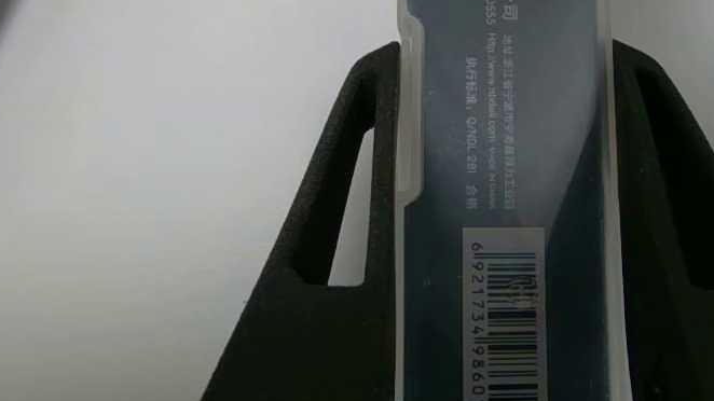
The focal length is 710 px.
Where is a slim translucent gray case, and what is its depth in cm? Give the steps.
Position in the image: (510, 287)
Edges: (401, 118), (612, 108)
Span in pixels = √((612 - 401)² + (118 - 108)²) = 211 px
Real span ≈ 3.7 cm
Distance from the camera = focal length × real span / span in pixels = 710 × 3.7 / 211 = 12.5 cm
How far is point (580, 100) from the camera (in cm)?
12.1
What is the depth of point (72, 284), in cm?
17.2
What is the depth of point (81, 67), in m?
0.183
